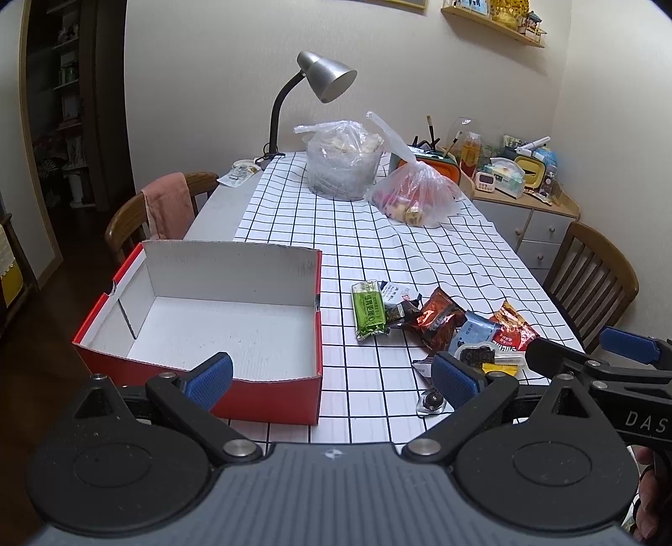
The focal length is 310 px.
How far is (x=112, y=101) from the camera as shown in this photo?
1.810 metres

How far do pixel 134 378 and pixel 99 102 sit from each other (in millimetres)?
2607

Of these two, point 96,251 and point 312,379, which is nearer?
point 312,379

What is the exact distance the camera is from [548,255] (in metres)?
1.079

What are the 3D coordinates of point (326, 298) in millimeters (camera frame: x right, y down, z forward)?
(-9, 30, 504)

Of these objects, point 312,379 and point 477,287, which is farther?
point 477,287

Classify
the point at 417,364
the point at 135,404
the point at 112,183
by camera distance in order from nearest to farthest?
the point at 135,404 < the point at 417,364 < the point at 112,183

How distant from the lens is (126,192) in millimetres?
2378

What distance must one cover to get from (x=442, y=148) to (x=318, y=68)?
591mm

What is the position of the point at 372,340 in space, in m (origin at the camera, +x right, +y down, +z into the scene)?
(0.057, 0.087, 0.443)

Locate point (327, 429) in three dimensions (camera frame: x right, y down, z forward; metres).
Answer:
(-0.005, 0.169, 0.328)

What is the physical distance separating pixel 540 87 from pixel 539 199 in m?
0.523

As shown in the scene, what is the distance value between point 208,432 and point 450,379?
0.088 meters

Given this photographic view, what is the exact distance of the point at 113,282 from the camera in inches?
13.07

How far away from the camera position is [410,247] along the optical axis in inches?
25.05

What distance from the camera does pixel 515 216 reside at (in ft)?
3.168

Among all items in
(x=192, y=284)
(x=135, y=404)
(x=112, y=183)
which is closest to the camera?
(x=135, y=404)

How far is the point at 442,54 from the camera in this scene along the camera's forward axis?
884 mm

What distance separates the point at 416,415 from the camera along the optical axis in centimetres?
35.0

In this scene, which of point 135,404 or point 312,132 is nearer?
point 135,404

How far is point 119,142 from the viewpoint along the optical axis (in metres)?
2.102

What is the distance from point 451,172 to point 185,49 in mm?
985

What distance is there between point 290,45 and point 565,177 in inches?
48.25
